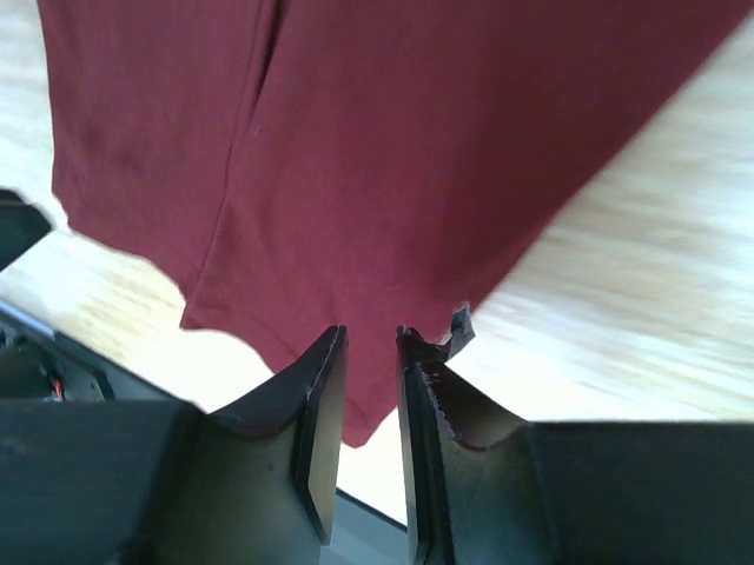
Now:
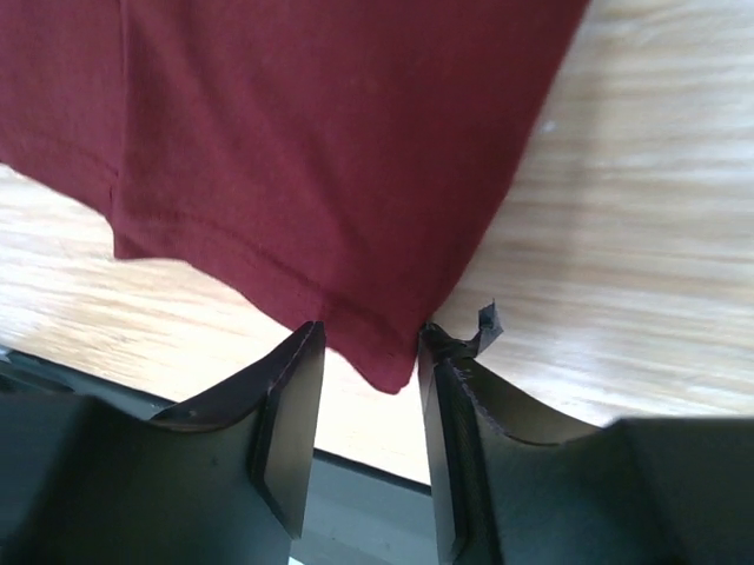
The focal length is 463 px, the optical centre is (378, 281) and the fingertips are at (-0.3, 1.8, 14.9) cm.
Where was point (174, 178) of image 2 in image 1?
[232, 288]
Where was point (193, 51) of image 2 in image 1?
[267, 228]
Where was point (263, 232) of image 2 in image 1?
[286, 330]
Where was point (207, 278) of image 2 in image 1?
[241, 345]
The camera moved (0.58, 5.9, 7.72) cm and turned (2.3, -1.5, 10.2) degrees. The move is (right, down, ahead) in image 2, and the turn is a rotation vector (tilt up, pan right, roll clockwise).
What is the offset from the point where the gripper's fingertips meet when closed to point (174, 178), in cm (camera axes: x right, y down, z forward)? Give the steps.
In image 1: (232, 288)
Lens distortion: small
Without the rotation = (232, 288) rotated by (-2.3, 1.5, -10.2) degrees = (250, 331)
Parallax in y = 331 - 178 = 153 px
Pixels from centre = 331 - 281 = 50 px
Depth = (focal length · move down - pixels from centre · move ahead) / parallax = (463 · 5.9 - 50 · 7.72) / 153 = (2731.7 - 386) / 153 = 2345.7 / 153 = 15.3 cm
Right of the camera = (x - centre x) · depth / focal length = (174 - 378) · 15.3 / 463 = -6.7 cm
Down from the camera = (y - centre y) · depth / focal length = (178 - 281) · 15.3 / 463 = -3.4 cm
Offset = (right, down, depth) - fingertips = (-6.7, -3.4, 15.3) - (-0.3, 1.8, 14.9) = (-6.4, -5.2, 0.4) cm
Is that point where the fingertips would close? no
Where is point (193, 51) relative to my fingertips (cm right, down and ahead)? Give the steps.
In image 1: (267, 228)
Lens distortion: small
Without the rotation = (267, 228) rotated by (-2.3, 1.5, -10.2) degrees = (274, 266)
Parallax in y = 266 - 51 = 215 px
Pixels from centre = 266 - 281 = -15 px
Depth = (focal length · move down - pixels from centre · move ahead) / parallax = (463 · 5.9 - (-15) · 7.72) / 215 = (2731.7 - (-115.8)) / 215 = 2847.5 / 215 = 13.2 cm
Right of the camera = (x - centre x) · depth / focal length = (193 - 378) · 13.2 / 463 = -5.3 cm
Down from the camera = (y - centre y) · depth / focal length = (51 - 281) · 13.2 / 463 = -6.6 cm
Offset = (right, down, depth) - fingertips = (-5.3, -6.6, 13.2) - (-0.3, 1.8, 14.9) = (-5.0, -8.4, -1.7) cm
Is that point where the fingertips would close? no
